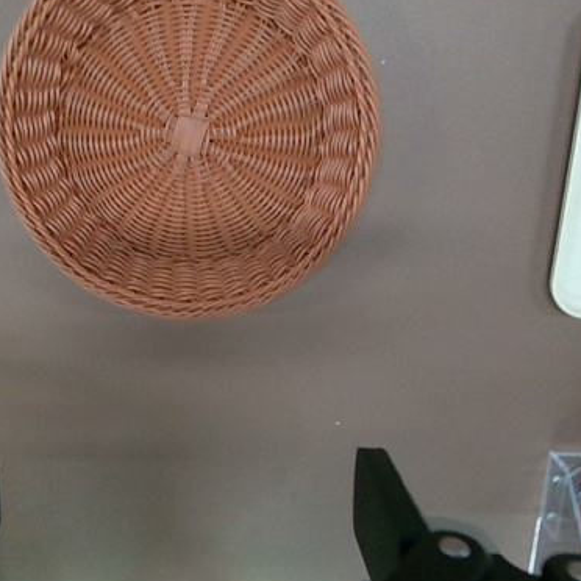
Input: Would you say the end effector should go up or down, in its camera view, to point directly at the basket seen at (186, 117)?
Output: up
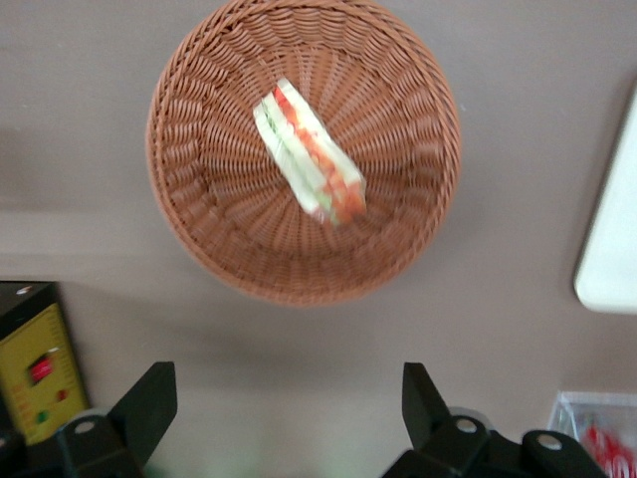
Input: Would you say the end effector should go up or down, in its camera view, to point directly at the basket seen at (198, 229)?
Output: up
